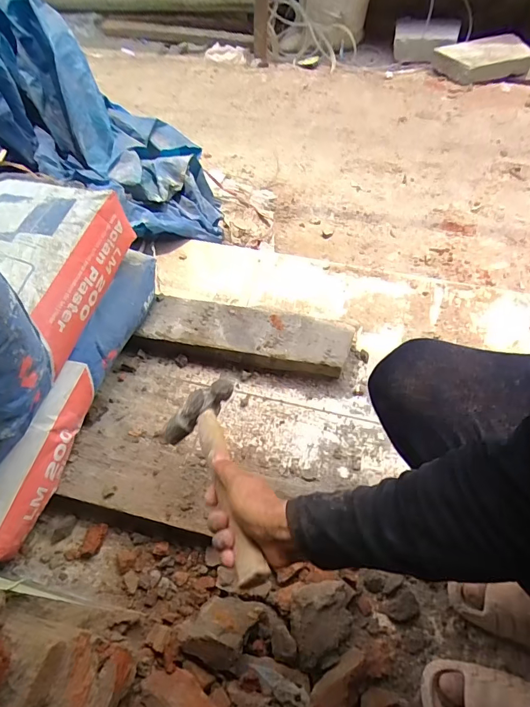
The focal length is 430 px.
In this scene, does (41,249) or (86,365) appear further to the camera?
(86,365)

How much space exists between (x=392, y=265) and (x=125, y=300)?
783 mm

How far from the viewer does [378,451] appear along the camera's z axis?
0.779 meters

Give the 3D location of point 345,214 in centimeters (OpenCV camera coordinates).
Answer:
(25.9, -44.8, 138.6)

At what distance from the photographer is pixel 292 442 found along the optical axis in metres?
0.795

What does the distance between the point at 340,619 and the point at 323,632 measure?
33 millimetres

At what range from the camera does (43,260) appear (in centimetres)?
63.5

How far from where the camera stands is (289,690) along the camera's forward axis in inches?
21.67

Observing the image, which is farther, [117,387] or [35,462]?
[117,387]

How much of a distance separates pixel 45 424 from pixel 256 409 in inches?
14.40

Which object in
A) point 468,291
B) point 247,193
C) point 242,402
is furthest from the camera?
point 247,193

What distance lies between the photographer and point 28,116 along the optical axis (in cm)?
101.8

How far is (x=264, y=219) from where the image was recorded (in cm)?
134.8

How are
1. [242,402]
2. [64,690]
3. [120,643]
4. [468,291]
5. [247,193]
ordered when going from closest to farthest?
[64,690], [120,643], [242,402], [468,291], [247,193]

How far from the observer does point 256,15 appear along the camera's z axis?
1.753m

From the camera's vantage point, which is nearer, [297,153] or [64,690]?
[64,690]

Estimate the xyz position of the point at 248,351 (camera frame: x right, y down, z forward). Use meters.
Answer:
(-0.033, -0.004, 0.845)

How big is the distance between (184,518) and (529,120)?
6.523 ft

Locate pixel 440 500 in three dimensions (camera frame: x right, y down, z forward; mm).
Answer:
(143, 120, 350)

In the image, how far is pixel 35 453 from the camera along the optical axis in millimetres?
650

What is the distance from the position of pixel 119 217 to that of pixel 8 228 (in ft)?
0.553

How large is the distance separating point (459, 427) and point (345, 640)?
0.379 metres

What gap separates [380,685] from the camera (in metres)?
0.585
